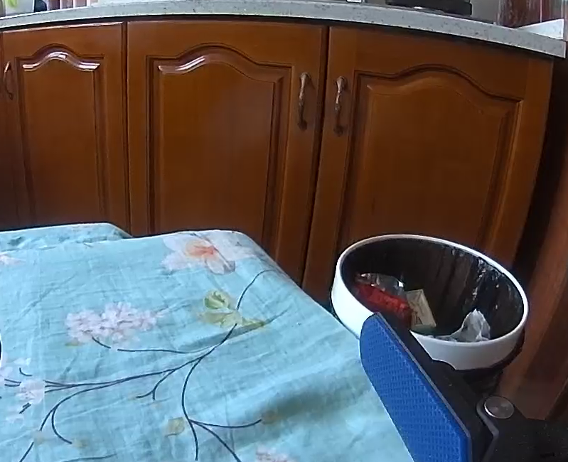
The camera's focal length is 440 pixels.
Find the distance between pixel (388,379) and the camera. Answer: 4 inches
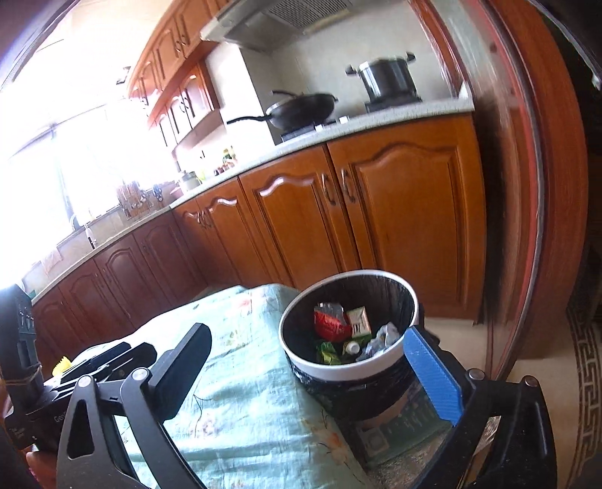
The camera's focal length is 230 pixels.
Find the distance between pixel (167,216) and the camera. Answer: 58 inches
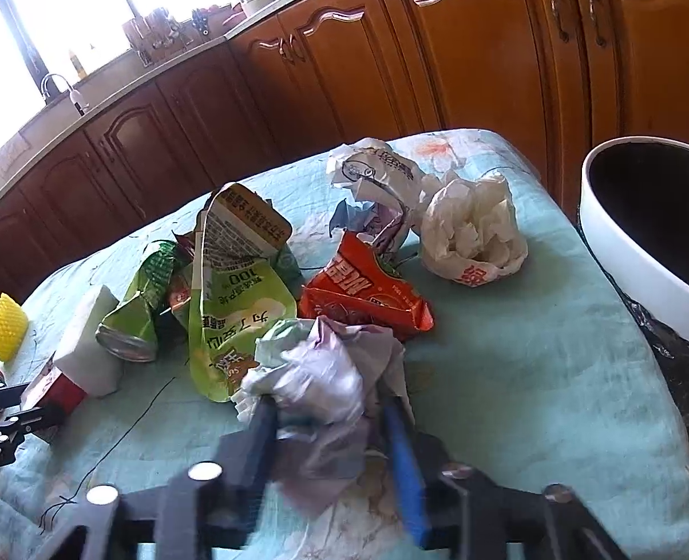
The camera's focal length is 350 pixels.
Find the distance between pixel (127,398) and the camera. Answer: 8 inches
